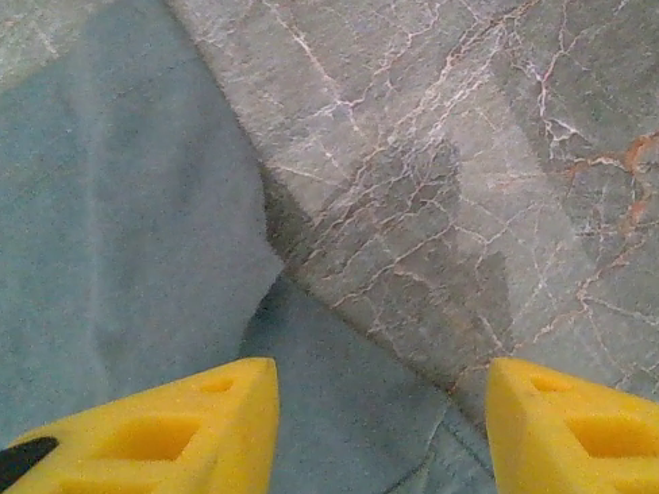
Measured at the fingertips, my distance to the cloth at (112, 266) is 9.2 centimetres.
